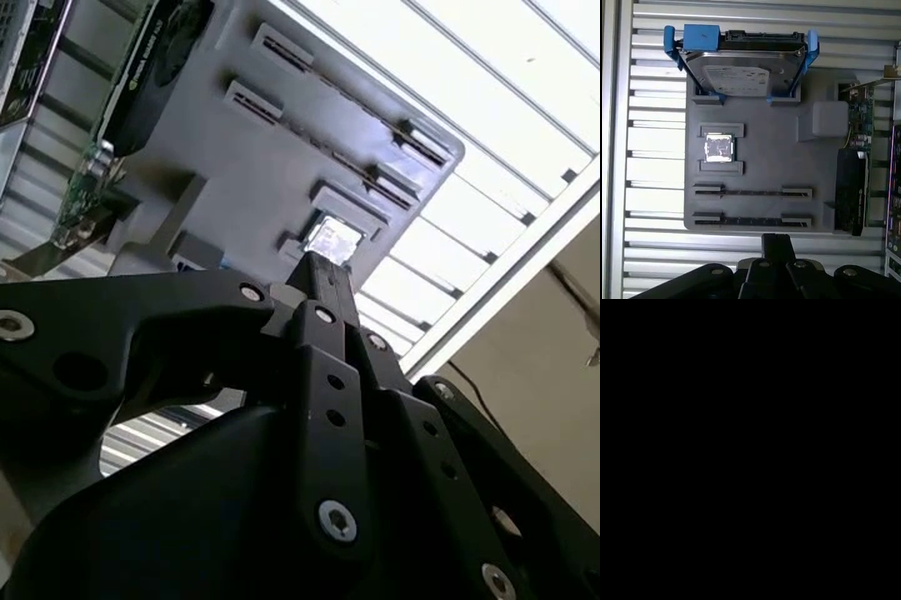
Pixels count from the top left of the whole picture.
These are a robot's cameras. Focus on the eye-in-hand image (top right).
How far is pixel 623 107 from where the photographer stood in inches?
14.81

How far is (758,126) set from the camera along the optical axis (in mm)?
368

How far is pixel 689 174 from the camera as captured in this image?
369 mm

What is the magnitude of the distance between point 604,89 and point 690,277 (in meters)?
0.34

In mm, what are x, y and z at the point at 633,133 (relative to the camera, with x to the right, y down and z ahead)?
(-152, -21, 377)

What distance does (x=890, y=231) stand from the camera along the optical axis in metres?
0.35

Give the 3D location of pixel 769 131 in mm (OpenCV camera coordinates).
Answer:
(22, -22, 368)

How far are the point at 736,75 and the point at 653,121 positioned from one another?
0.16m

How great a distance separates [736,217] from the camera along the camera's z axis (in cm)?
36.9

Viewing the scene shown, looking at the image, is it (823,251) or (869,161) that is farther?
(823,251)

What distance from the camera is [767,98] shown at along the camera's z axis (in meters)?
0.37

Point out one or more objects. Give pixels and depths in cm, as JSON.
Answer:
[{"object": "tray", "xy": [769, 161], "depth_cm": 36.8}, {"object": "ram", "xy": [753, 219], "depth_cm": 36.8}]

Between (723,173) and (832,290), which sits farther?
(723,173)

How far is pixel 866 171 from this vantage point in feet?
0.96

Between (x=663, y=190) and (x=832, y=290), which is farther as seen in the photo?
(x=663, y=190)

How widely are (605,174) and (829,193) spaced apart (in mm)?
289

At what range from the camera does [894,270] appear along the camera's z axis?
340 millimetres

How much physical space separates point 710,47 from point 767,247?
150 mm
